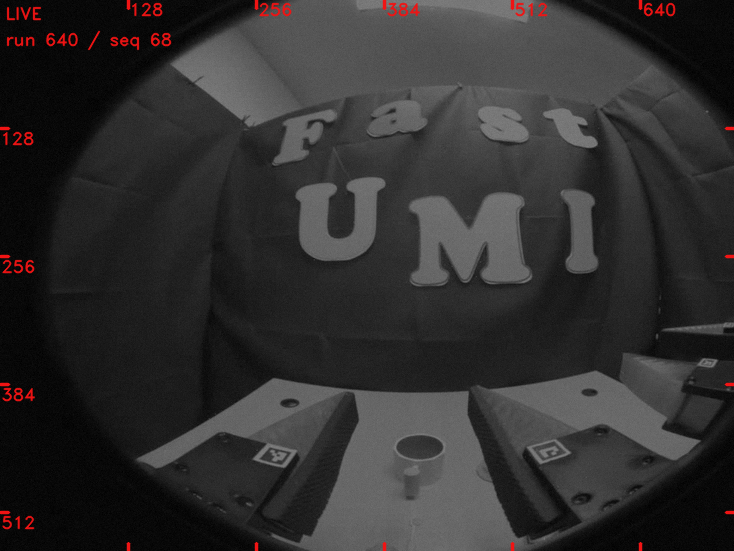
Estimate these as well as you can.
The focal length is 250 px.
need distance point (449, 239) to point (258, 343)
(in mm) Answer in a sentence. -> It comes to 727mm.
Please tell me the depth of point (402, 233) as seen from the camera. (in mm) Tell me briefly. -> Roughly 692mm from the viewpoint.
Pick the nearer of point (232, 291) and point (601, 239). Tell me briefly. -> Point (601, 239), it seems.
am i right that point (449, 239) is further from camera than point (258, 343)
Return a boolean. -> False
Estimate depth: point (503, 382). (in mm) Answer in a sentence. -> I'd estimate 579mm.
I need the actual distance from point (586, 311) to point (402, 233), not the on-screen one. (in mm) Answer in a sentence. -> The distance is about 662mm.
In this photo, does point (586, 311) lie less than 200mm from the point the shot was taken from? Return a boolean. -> False
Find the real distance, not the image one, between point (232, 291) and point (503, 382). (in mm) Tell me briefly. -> Around 966mm.
